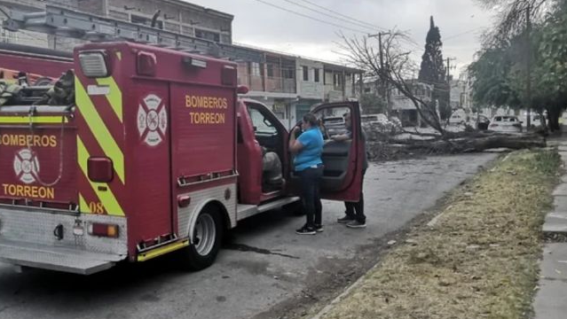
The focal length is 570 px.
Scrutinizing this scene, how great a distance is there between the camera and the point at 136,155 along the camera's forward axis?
5033mm

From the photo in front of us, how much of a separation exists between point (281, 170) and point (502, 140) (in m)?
16.5

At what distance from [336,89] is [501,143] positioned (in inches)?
1282

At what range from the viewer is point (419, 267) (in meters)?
5.92

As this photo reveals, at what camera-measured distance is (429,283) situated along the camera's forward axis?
5.32 meters

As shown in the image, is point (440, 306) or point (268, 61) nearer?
point (440, 306)

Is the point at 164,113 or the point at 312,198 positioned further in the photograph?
the point at 312,198

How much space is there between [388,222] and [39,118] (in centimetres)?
567

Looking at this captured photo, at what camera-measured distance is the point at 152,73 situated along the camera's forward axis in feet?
17.0

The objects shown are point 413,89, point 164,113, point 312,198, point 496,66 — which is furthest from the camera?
point 413,89

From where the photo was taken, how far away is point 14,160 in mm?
5454

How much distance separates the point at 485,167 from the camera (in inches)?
676

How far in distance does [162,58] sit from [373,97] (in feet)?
163

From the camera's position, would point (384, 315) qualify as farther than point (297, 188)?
No

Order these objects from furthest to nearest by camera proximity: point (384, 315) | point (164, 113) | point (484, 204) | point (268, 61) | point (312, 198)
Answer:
point (268, 61), point (484, 204), point (312, 198), point (164, 113), point (384, 315)

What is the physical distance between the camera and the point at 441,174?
16057mm

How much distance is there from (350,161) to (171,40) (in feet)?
9.94

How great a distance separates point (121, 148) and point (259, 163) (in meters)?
2.75

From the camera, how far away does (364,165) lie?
830 centimetres

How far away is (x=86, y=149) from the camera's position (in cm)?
506

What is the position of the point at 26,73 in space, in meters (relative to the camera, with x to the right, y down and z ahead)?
(-2.87, -0.96, 6.26)

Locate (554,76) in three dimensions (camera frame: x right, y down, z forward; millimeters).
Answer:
(5404, -1655, 11799)

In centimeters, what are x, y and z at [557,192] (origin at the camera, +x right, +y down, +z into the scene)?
(490, 60, 1051)
